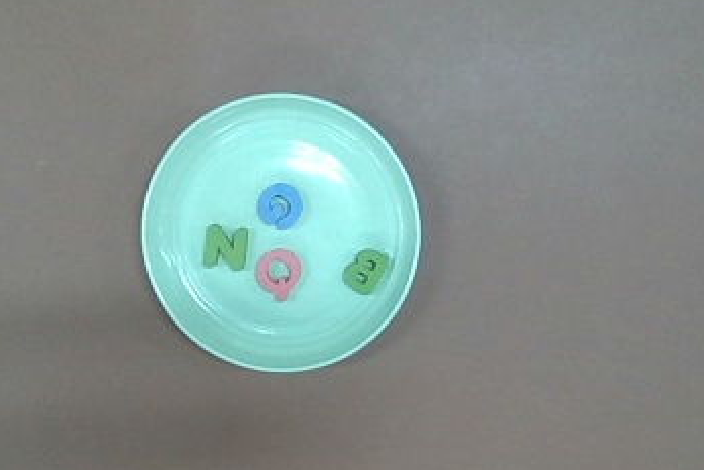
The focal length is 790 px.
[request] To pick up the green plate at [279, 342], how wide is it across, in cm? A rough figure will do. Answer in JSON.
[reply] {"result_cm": 20}
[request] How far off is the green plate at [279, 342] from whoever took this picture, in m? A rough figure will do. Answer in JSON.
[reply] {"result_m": 0.58}
